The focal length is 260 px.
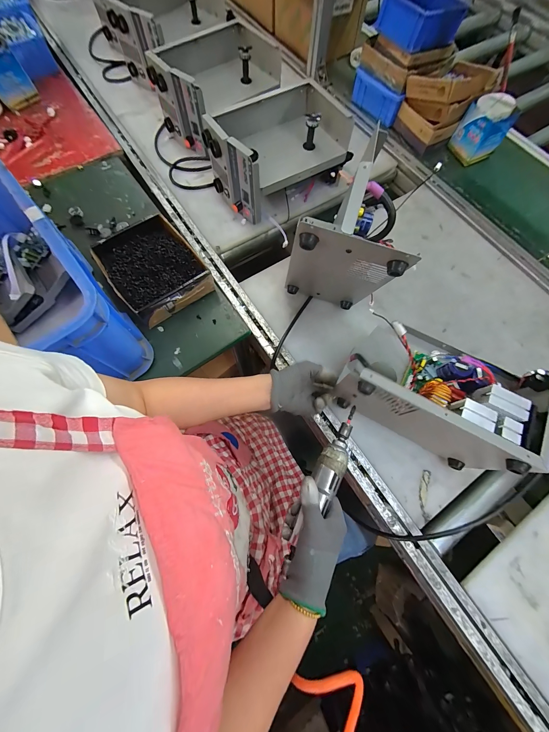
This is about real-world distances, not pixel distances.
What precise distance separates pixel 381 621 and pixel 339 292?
46.25 inches

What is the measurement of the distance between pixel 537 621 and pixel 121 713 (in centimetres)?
59.4

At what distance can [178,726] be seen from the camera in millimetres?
152

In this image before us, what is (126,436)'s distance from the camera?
0.224 m

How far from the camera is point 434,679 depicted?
549 millimetres

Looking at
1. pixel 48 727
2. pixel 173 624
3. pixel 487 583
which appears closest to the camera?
pixel 48 727

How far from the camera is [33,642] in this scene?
0.128 metres

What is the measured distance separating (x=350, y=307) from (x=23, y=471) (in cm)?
53.6

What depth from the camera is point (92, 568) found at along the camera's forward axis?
0.535 ft

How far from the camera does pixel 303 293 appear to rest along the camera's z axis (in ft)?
1.878

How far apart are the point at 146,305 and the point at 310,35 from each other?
0.975 meters

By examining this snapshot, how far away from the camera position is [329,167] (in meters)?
0.611

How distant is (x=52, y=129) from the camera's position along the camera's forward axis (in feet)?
2.294

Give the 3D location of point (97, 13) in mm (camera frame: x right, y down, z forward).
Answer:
(-538, -1072, 785)

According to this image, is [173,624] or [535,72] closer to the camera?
[173,624]

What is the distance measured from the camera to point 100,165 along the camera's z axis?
2.199 ft

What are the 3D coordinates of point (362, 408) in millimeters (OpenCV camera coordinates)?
(169, 82, 493)

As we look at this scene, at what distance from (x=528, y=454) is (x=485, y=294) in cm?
41.5

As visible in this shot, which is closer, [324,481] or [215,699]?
[215,699]

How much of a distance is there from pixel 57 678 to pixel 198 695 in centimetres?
9.4

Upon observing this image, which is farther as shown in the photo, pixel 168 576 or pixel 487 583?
pixel 487 583

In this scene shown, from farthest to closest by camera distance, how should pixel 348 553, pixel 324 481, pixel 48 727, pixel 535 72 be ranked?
pixel 535 72
pixel 348 553
pixel 324 481
pixel 48 727

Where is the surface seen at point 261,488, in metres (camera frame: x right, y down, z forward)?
(-0.025, 0.237, 0.502)
